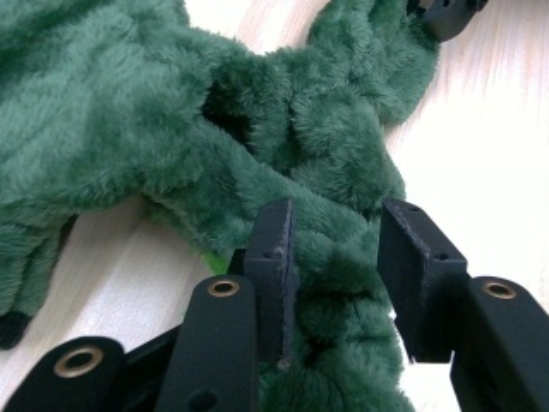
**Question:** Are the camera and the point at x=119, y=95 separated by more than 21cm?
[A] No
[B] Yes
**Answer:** A

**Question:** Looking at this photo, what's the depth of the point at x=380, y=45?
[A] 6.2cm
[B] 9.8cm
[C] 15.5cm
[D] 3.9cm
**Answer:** C

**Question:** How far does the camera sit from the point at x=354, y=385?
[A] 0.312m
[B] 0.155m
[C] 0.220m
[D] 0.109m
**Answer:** D

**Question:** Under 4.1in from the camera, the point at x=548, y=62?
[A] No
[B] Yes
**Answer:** A

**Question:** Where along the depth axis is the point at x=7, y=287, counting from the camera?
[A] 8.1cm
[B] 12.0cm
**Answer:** B

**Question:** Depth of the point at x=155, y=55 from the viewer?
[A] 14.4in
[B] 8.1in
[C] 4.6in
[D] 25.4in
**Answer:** C

